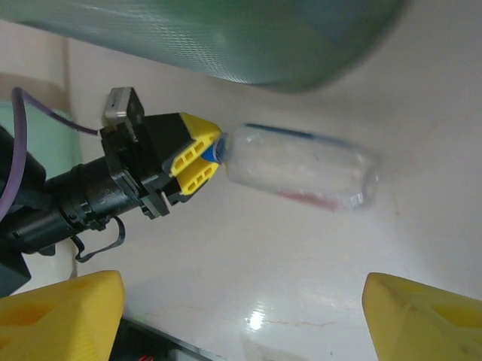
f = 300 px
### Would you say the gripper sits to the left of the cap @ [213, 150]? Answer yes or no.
No.

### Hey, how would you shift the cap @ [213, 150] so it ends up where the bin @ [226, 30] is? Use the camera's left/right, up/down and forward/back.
Right 1.8 centimeters; up 5.3 centimeters; back 12.8 centimeters.

